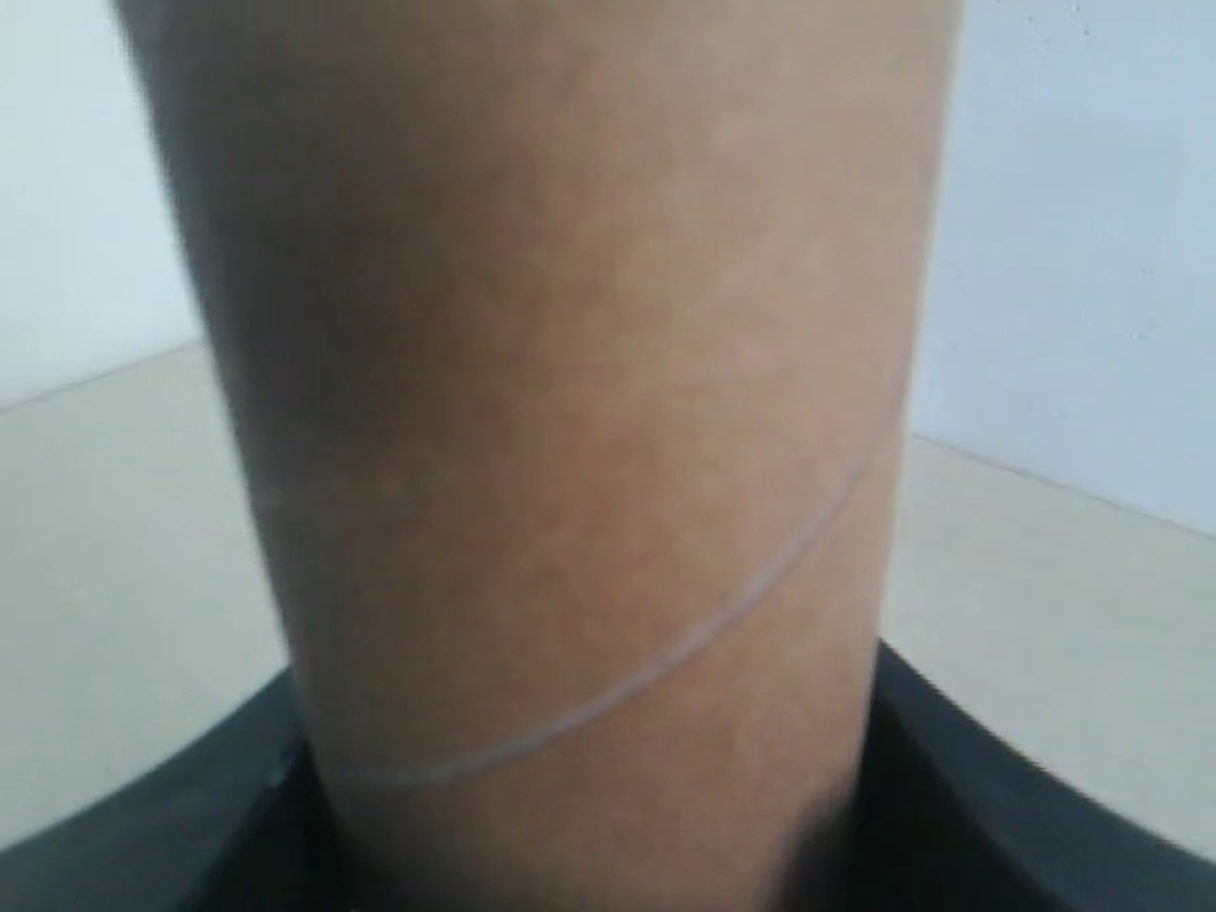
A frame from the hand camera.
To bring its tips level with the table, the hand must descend 10.2 inches.
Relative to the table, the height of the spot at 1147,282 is 5.6 inches.
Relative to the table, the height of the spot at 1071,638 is 0.0 inches.
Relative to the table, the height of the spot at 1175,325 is 4.8 inches.
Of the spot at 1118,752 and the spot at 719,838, the spot at 719,838 is higher.
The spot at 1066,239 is 6.3 inches above the table.
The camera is 13.5 inches above the table.
